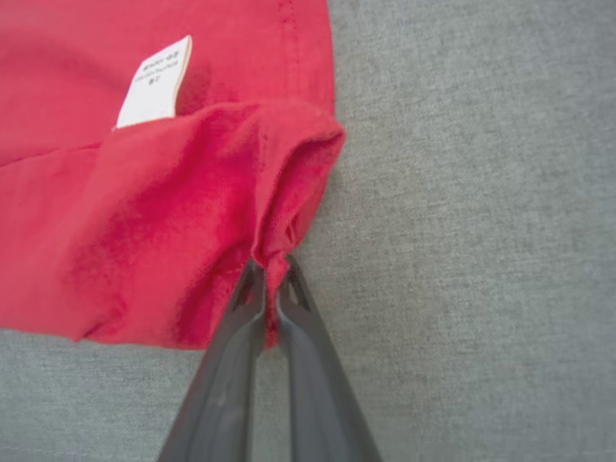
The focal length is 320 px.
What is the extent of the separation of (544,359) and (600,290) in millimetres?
25

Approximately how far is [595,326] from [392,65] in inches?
4.00

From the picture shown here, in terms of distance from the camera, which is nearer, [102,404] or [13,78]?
[102,404]

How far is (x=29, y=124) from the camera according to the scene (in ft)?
0.415

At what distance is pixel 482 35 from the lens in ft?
0.369

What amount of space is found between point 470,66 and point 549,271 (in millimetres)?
69

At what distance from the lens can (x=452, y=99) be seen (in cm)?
10.8

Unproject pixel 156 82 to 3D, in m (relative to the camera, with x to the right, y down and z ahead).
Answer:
(-0.051, -0.051, 0.106)

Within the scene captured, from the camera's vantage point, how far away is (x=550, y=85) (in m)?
0.104

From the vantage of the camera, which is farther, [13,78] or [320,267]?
[13,78]

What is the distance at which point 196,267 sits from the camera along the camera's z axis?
9.7 cm

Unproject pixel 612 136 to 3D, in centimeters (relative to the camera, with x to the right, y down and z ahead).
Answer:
(8.8, -2.7, 9.7)

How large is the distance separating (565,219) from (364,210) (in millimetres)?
57

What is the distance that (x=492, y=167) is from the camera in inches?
3.93

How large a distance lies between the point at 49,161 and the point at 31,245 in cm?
3.5

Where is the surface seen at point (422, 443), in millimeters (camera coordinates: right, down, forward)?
(34, 63, 91)

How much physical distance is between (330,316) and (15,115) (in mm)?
158

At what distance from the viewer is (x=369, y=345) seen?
96 millimetres

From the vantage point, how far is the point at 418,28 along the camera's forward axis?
0.382ft

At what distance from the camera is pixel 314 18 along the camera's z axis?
12.1 centimetres

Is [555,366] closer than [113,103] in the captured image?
Yes
